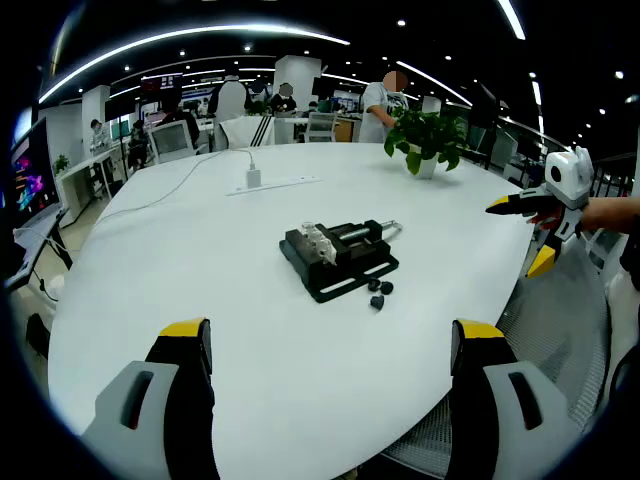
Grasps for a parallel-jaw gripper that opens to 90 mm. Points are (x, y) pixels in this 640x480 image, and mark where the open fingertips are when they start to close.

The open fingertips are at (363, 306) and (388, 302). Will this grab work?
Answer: Yes

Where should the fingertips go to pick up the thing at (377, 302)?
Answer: [[362, 301], [390, 306]]

